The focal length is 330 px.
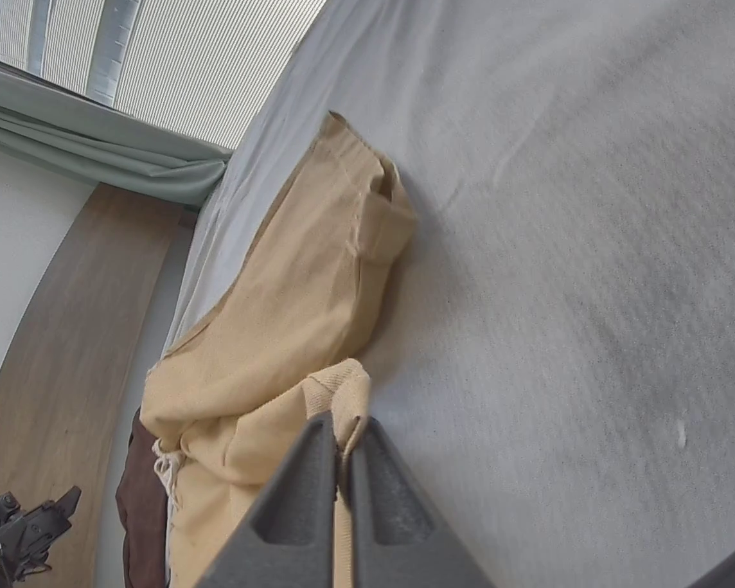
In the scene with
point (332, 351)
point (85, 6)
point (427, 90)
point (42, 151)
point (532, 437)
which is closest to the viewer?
point (532, 437)

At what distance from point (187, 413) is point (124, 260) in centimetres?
112.8

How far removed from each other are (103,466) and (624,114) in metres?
1.16

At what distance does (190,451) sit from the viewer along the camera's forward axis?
0.807ft

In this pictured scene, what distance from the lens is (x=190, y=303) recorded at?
2.021 ft

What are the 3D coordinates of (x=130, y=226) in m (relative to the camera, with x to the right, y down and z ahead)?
(-0.927, -0.239, 1.096)

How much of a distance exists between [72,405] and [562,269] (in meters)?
1.16

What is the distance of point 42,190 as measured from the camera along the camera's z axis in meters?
0.91

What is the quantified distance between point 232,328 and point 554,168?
0.758 ft

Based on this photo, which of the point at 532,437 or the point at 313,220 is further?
the point at 313,220

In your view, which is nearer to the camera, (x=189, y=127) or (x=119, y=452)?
(x=119, y=452)

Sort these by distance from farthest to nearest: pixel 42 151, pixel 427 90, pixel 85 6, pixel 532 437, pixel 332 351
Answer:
1. pixel 42 151
2. pixel 85 6
3. pixel 427 90
4. pixel 332 351
5. pixel 532 437

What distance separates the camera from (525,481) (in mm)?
85

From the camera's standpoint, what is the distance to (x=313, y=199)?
241mm

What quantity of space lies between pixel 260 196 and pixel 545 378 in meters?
0.45

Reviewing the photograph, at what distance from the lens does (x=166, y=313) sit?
1.05m

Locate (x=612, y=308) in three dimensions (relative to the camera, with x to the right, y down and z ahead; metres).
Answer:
(0.064, 0.006, 0.077)

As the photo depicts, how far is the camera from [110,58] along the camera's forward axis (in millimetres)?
804

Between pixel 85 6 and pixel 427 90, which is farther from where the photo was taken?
pixel 85 6

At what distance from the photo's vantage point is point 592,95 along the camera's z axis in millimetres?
87

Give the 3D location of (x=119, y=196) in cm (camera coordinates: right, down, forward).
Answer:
(-101.6, -37.1, 110.3)

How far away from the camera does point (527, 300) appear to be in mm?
100

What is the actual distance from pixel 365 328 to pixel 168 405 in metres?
0.21
